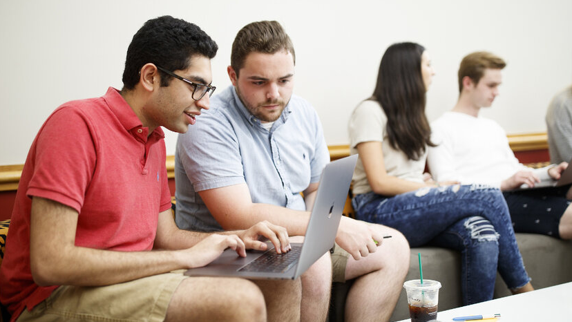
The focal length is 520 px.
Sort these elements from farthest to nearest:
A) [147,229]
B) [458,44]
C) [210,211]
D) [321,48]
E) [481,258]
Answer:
[458,44] → [321,48] → [481,258] → [210,211] → [147,229]

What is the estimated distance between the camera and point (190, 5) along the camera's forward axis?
7.49 feet

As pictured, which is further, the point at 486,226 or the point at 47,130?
the point at 486,226

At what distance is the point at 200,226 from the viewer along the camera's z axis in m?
1.68

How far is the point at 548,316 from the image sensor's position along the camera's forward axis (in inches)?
49.3

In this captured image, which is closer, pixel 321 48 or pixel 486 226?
pixel 486 226

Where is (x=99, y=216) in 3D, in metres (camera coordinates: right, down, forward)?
(-0.41, 0.12, 1.15)

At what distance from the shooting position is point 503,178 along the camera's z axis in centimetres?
254

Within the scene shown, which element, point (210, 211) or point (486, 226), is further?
point (486, 226)

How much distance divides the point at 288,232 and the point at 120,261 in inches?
22.4

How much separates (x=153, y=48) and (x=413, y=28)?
2.07 metres

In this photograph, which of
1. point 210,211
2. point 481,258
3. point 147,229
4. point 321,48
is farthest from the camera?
point 321,48

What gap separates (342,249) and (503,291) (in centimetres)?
80

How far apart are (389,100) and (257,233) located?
1.15 metres

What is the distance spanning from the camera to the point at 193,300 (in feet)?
3.40

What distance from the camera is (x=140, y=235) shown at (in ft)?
4.14

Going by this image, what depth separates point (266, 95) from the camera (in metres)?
1.59

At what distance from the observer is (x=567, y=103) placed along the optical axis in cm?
273

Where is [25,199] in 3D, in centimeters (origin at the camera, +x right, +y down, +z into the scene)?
(-57, 8, 114)

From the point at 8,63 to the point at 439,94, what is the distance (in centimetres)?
225

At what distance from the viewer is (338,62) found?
2706 millimetres

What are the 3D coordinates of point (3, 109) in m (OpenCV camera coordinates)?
(-1.05, -0.19, 1.93)

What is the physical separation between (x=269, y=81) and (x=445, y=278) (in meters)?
1.00
